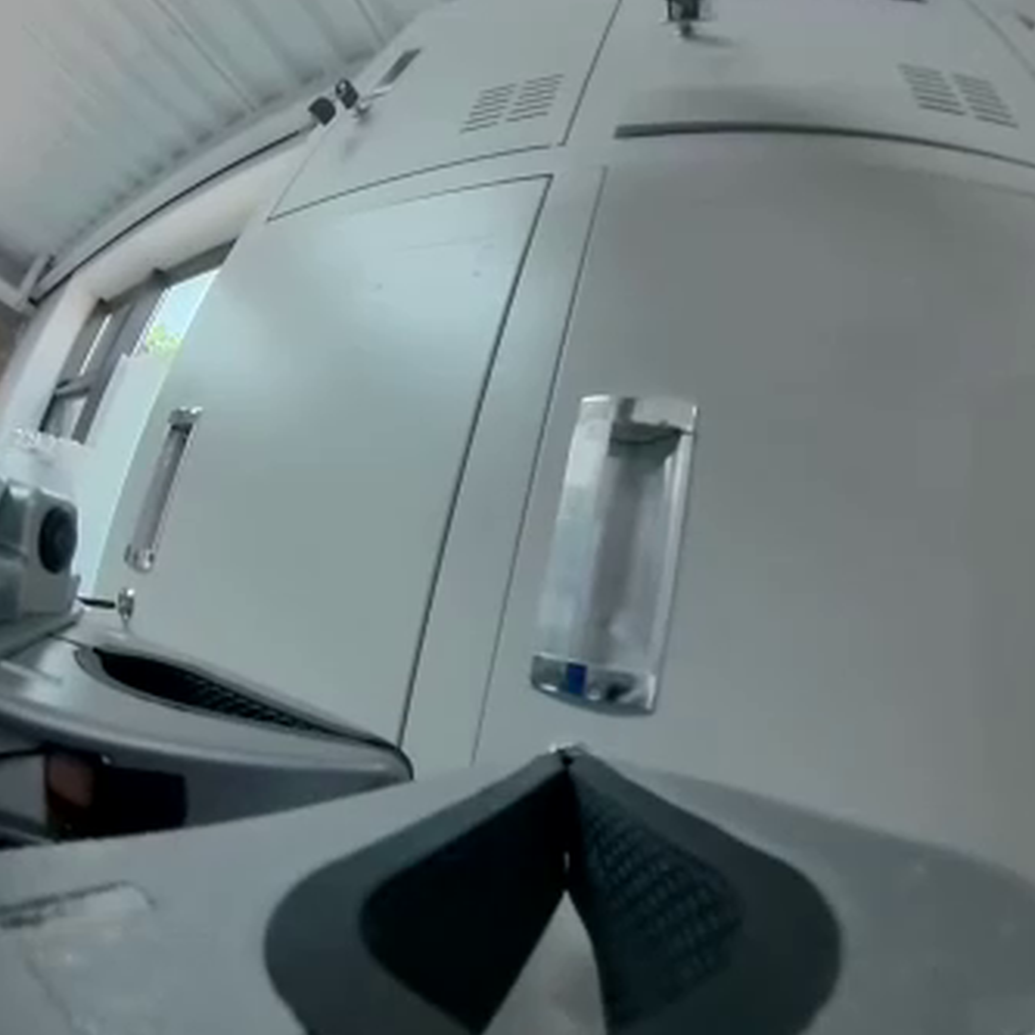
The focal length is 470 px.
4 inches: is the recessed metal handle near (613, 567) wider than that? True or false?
false
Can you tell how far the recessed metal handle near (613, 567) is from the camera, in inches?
Roughly 6.1 inches.
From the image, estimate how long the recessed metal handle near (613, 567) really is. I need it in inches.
Estimated 4.3 inches.
